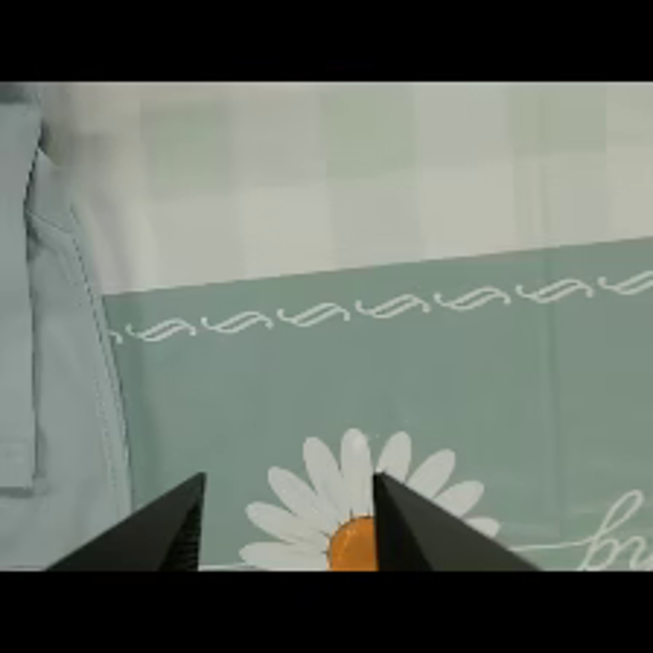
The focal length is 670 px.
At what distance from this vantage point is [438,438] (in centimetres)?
30.1

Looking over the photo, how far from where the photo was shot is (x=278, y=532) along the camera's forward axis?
0.311 m

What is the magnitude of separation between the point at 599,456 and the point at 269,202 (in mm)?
184

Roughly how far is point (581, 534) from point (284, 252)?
18.4 centimetres

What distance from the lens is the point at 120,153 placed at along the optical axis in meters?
0.300

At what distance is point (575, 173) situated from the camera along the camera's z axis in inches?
11.21

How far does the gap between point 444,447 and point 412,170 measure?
12.3 cm

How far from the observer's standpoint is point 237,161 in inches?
11.66

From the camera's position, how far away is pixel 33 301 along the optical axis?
31.0cm

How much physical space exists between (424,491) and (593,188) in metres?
0.150

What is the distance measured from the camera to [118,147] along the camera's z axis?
0.300 m

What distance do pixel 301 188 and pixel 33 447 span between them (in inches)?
6.81

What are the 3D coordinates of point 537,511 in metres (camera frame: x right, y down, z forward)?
(0.114, 0.066, 0.301)

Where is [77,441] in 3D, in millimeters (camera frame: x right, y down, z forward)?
(-97, 37, 314)

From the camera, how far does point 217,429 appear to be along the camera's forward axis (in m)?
0.309

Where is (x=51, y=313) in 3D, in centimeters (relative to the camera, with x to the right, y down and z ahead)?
(-10.7, -2.3, 30.9)

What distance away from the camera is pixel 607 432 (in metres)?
0.294

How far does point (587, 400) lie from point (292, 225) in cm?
15.0
